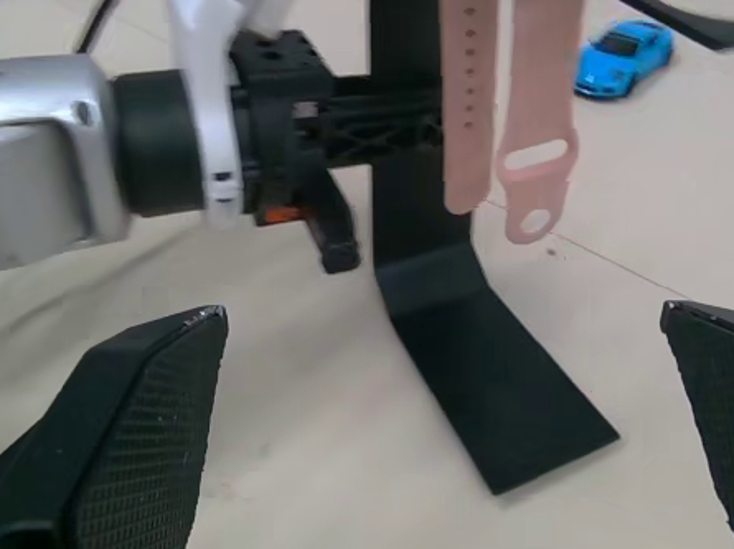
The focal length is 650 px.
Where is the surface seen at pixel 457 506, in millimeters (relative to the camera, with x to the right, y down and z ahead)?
(31, 80, 225)

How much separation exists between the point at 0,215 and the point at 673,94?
0.404 meters

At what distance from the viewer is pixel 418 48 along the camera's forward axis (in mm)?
209

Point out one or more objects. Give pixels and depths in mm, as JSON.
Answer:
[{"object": "straps", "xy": [535, 79], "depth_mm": 188}]

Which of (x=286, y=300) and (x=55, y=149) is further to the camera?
(x=286, y=300)

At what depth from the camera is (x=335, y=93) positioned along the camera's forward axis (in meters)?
0.209

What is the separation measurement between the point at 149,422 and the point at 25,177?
0.137m

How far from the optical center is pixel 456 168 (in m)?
0.210

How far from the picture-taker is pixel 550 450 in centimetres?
23.6

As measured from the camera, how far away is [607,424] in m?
0.243

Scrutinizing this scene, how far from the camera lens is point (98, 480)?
0.061m

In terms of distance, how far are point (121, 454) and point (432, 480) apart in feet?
0.597

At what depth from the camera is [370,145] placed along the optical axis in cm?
22.6

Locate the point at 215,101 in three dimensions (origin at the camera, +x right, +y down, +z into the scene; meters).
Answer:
(-0.045, -0.051, 0.192)

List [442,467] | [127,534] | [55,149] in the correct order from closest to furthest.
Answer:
[127,534]
[55,149]
[442,467]

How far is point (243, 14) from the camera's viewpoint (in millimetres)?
183

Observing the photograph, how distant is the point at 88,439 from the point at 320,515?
17.5cm
